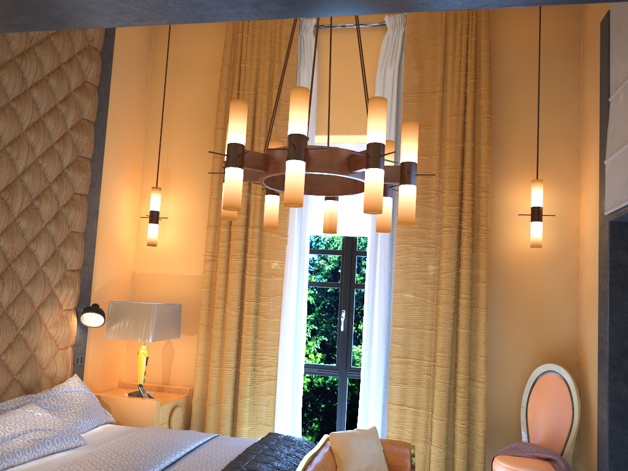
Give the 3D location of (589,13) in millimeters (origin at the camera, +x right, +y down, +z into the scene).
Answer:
(2209, -1877, 4367)

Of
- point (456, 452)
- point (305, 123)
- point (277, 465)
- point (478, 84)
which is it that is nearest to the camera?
point (305, 123)

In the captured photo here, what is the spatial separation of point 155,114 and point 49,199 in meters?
1.74

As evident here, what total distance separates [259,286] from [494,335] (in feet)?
6.55

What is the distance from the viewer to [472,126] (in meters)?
4.44

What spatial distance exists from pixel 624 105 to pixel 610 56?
539 millimetres

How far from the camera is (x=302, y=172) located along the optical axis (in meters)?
2.39

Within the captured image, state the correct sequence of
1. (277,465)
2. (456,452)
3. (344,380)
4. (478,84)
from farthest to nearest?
1. (344,380)
2. (478,84)
3. (456,452)
4. (277,465)

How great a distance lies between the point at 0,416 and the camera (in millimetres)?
3232

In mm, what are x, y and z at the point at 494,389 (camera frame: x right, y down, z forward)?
(1458, 1153, 4389)

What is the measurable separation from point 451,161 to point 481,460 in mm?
2347

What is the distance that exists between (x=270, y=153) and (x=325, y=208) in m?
0.72

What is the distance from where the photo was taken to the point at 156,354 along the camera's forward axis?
4.99 metres

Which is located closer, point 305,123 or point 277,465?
point 305,123

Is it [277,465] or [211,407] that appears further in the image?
[211,407]

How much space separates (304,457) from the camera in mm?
3109

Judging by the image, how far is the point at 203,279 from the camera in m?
4.76

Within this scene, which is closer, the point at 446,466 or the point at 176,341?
the point at 446,466

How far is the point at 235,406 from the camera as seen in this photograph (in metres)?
4.66

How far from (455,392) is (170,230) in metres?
2.89

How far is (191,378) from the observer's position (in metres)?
4.90

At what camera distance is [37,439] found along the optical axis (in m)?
3.12

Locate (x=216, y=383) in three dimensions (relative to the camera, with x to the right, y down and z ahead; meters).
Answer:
(-0.83, 1.16, 4.63)
